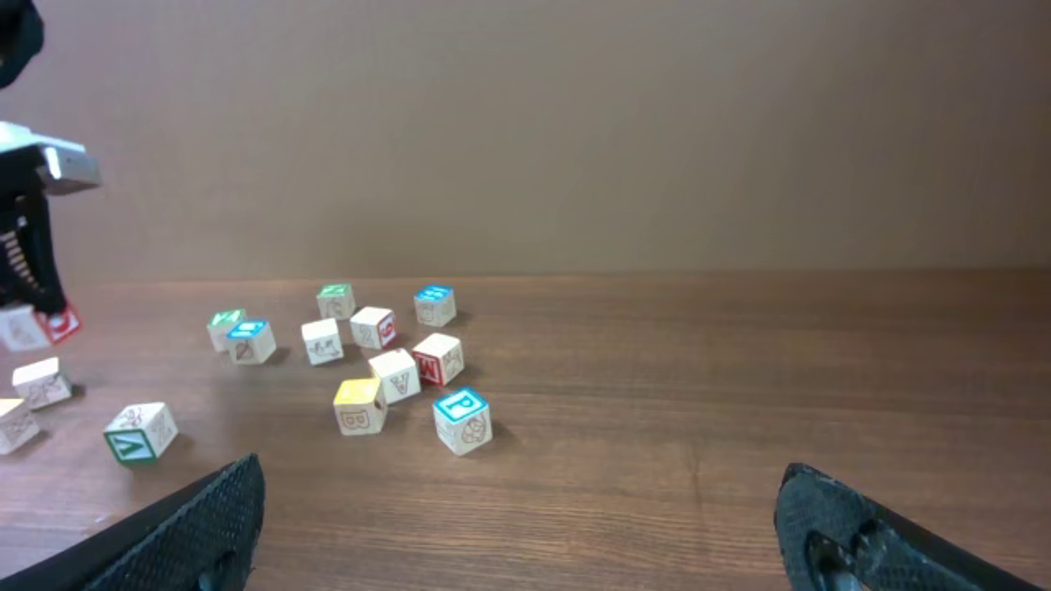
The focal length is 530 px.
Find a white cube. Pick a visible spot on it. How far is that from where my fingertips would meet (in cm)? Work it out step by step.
Where the fingertips would meet: pixel (519, 489), depth ≈ 9.5 cm
White cube: pixel (396, 371), depth ≈ 42.2 cm
Forward = object depth - fingertip depth = 42.2 - 9.5 = 32.7 cm
Right of the fingertips ≈ -9.8 cm
Down from the fingertips ≈ 2.7 cm
Distance = √(forward² + right² + down²) = √(32.7² + (-9.8)² + 2.7²) = 34.2 cm
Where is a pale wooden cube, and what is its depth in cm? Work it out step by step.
Location: (140, 434)
Opposite edges: (128, 406), (155, 460)
Size in pixels = √((155 - 128)² + (460 - 406)²) = 60 px
True size ≈ 4.6 cm
Depth = focal length · true size / size in pixels = 530 · 4.6 / 60 = 40.6 cm
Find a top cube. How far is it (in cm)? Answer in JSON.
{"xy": [436, 301], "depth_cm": 52.9}
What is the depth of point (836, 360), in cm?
44.2
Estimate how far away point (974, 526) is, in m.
0.292
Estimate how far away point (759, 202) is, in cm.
57.3
